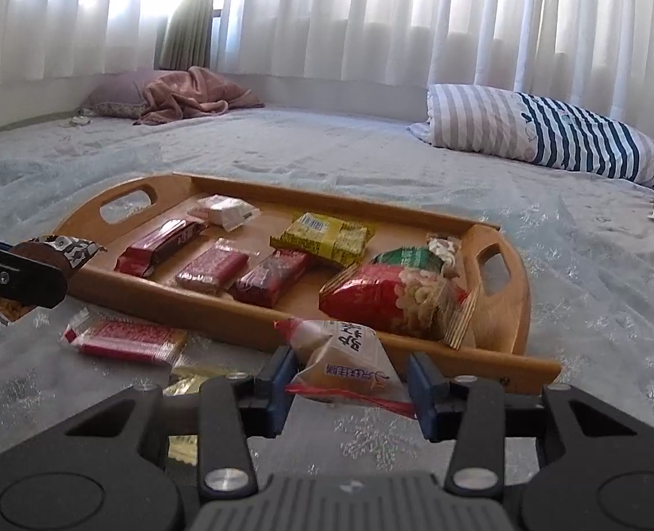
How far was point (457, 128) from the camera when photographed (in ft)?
3.657

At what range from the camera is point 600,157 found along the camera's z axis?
3.597 feet

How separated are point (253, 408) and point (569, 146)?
1.314 meters

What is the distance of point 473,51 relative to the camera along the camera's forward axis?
4.774 feet

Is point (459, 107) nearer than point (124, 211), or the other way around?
point (124, 211)

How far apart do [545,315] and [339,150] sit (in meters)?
0.661

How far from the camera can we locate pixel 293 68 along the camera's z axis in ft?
5.491

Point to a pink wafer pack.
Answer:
(123,339)

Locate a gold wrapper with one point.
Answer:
[193,376]

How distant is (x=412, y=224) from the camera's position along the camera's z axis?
43.8cm

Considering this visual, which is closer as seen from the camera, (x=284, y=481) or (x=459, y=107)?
(x=284, y=481)

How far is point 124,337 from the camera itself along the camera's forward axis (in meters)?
0.222

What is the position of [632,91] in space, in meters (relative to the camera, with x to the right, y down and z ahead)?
(1.234, -0.709, 1.296)

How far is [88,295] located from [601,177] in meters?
1.297

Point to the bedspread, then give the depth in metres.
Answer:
(642, 325), 0.281 metres

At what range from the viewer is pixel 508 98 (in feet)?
3.998

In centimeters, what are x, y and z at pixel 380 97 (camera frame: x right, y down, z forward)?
(21.2, -68.5, 163.7)

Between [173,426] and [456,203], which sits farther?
[456,203]

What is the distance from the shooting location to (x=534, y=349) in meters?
0.253

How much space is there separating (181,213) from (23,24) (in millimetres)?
1076
